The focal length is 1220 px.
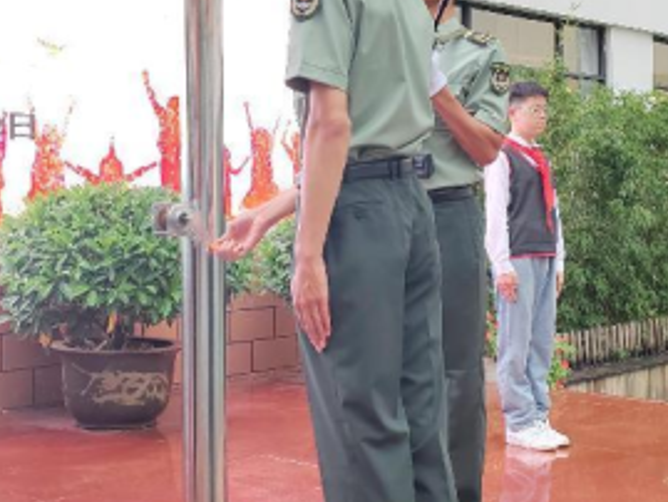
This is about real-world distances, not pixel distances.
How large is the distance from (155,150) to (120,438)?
159 cm

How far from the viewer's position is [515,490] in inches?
166

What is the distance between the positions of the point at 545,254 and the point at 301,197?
2714 millimetres

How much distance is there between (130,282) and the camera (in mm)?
4885

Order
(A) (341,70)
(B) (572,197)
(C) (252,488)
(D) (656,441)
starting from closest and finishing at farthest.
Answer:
(A) (341,70) < (C) (252,488) < (D) (656,441) < (B) (572,197)

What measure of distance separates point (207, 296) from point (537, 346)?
8.30ft

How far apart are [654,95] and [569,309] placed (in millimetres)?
1738

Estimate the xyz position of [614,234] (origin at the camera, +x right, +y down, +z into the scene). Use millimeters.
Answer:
(1686, -101, 7359)

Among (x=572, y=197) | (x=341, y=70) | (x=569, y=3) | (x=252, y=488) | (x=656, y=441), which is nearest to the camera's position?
(x=341, y=70)

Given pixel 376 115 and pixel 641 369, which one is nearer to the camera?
pixel 376 115

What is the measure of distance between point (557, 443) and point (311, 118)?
292cm

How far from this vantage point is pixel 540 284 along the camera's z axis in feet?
16.1

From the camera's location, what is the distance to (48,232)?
4.93 metres

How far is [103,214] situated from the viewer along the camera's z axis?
503 centimetres

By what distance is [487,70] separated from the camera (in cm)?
329

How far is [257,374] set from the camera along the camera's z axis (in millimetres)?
6472

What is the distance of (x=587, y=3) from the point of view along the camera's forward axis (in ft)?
29.9

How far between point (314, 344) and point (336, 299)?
0.32 ft

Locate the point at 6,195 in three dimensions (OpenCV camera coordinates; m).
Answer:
(-1.47, -0.25, 5.44)

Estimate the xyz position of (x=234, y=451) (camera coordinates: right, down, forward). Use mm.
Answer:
(-386, 771, 4773)

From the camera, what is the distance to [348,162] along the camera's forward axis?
2.34 m

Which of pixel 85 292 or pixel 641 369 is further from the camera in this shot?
pixel 641 369

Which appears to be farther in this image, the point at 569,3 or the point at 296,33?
the point at 569,3
